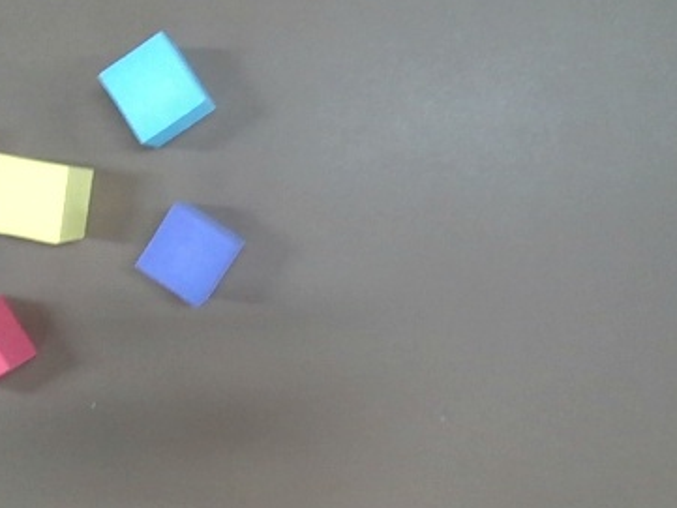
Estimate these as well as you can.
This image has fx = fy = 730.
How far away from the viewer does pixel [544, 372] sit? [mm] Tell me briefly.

Approximately 635 mm.

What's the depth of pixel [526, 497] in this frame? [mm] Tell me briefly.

Around 645 mm.

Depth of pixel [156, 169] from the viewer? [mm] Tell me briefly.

Maybe 621 mm.

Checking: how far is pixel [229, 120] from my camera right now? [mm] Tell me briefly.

Maybe 617 mm.

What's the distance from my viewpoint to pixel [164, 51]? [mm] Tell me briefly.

Roughly 552 mm from the viewpoint.

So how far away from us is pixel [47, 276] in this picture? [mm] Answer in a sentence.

I'd say 627 mm.

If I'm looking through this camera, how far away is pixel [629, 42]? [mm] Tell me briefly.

Approximately 612 mm.

